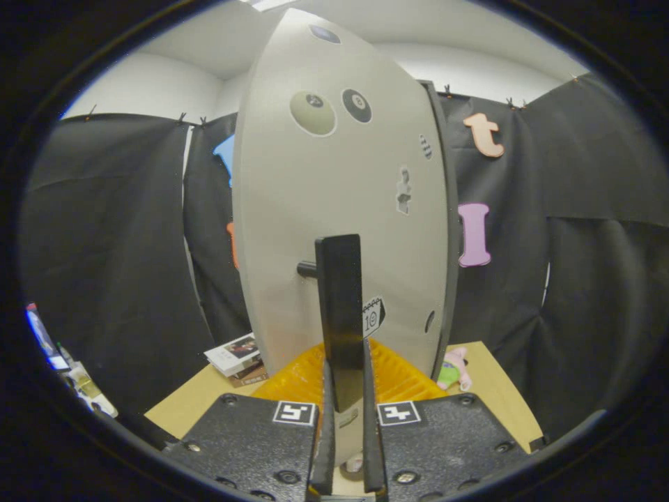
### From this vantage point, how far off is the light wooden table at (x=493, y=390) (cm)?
45.4 centimeters

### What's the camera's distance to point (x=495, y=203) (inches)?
32.6 inches

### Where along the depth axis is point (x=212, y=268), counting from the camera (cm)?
103.4 centimeters

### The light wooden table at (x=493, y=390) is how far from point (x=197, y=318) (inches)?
54.9 inches

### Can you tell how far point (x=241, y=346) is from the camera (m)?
0.731 meters

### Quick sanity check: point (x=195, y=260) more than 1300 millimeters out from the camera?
No

